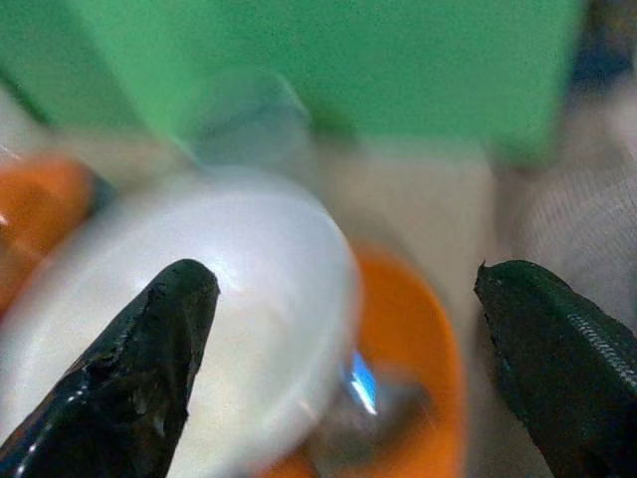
Question: From this vantage point, how far off is the spot at pixel <540, 336> (centimetres)?
Answer: 8 cm

Question: Give an estimate of the distance between the spot at pixel <68, 377> and the spot at pixel <447, 180>. Measure in centimetres.
Answer: 31 cm

Question: Can you tell how far the spot at pixel <143, 306> is from the camera (centimetres)?
Answer: 7 cm

Question: Does the spot at pixel <174, 310> appear deeper in the image than the spot at pixel <447, 180>? Answer yes or no.
Answer: No

